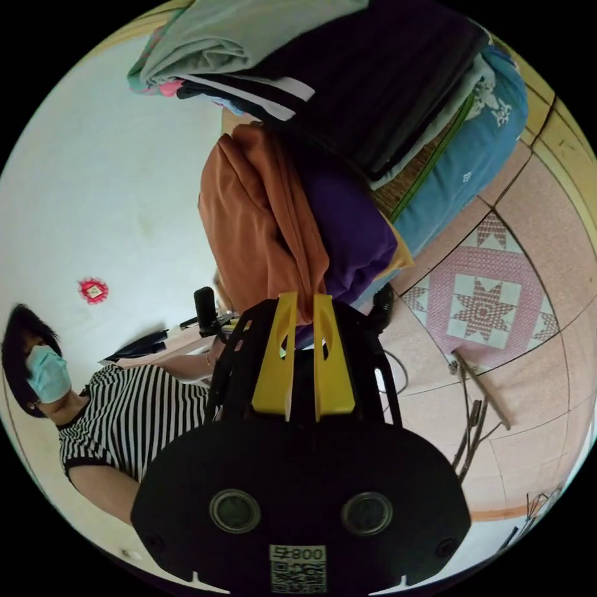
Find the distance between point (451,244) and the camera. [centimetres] 68 centimetres
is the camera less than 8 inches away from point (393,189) no
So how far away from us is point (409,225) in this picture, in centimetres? 37 centimetres
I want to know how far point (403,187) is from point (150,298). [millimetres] 1937 millimetres
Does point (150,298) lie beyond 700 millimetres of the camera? yes
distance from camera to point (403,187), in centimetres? 32 centimetres
